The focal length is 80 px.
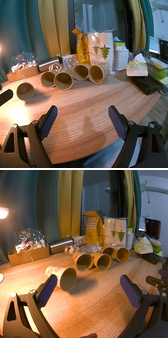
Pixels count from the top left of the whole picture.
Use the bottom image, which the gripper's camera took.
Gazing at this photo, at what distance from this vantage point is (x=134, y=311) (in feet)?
0.423

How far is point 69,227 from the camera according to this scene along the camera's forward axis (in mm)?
529

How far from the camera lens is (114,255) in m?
0.383

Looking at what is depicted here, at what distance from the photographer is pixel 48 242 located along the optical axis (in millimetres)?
481

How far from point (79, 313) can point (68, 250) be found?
0.338 meters

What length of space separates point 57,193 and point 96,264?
1.465 ft

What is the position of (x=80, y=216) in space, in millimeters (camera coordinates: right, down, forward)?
(-28, -277, 546)

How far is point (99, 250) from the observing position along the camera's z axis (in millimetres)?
425

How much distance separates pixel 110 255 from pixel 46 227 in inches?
16.63

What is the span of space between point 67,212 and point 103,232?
0.896 ft

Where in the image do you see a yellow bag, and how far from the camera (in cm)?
(94, 228), 50.7 cm

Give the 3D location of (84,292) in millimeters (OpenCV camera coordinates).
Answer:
(-1, 112, 210)

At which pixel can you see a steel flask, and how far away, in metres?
(61, 246), 0.477 metres

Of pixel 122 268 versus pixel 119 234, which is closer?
pixel 122 268

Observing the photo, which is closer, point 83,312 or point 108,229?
point 83,312

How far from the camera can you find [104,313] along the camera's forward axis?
14.2cm

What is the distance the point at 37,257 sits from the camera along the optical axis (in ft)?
1.281

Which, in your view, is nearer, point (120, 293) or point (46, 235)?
point (120, 293)

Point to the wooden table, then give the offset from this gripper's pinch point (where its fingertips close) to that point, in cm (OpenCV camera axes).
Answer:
(95, 305), offset (2.0, 9.5, 3.6)

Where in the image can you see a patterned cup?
(61, 278)

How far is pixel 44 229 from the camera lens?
1.471 ft
